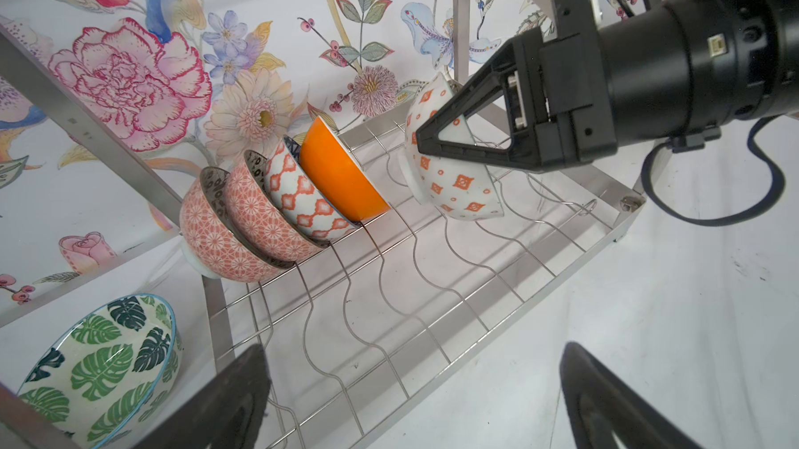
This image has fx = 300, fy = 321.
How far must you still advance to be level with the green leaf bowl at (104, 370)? Around 12 cm.
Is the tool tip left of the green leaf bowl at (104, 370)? No.
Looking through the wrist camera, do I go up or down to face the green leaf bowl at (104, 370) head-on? Down.
